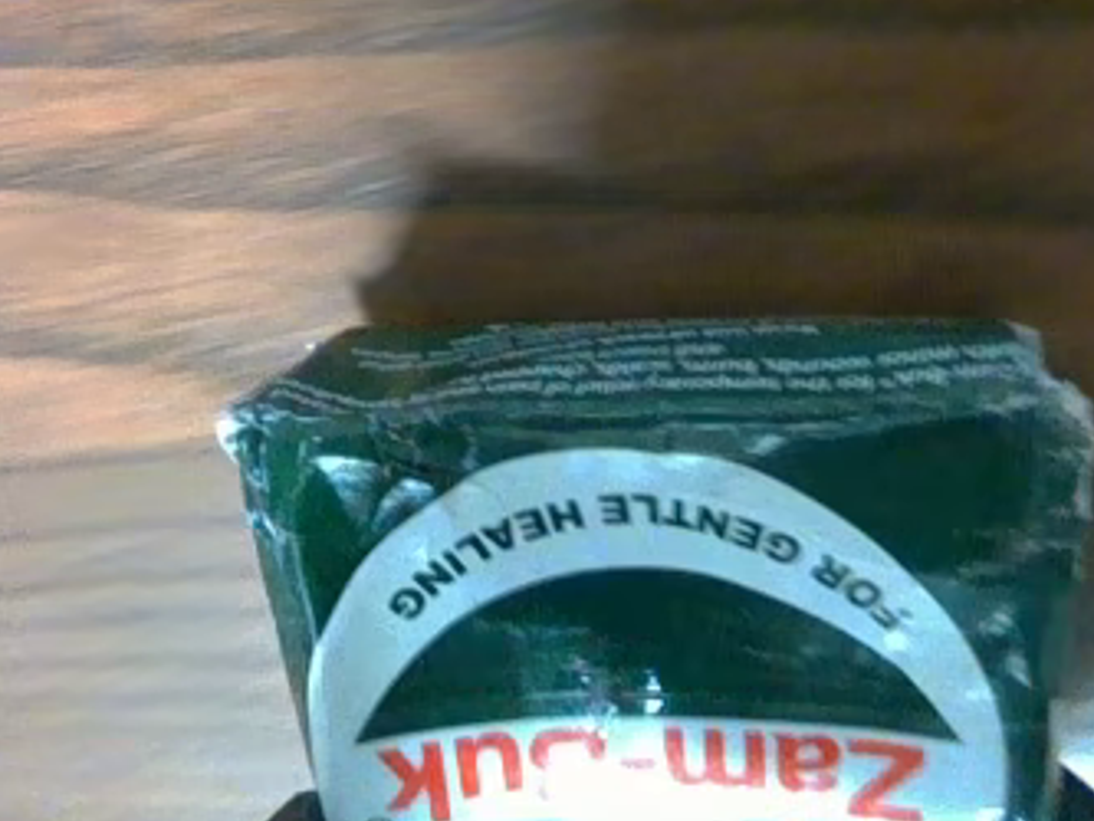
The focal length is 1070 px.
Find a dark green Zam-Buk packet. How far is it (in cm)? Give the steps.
Position in the image: (671, 553)
Edges: (297, 697), (1046, 697)
Size in pixels = 1046 - 297 = 749 px
Actual size ≈ 5.6 cm
Depth = focal length * actual size / size in pixels = 1070 * 5.6 / 749 = 8.0 cm
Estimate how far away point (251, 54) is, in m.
0.097
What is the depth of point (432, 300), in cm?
10.1
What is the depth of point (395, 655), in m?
0.080
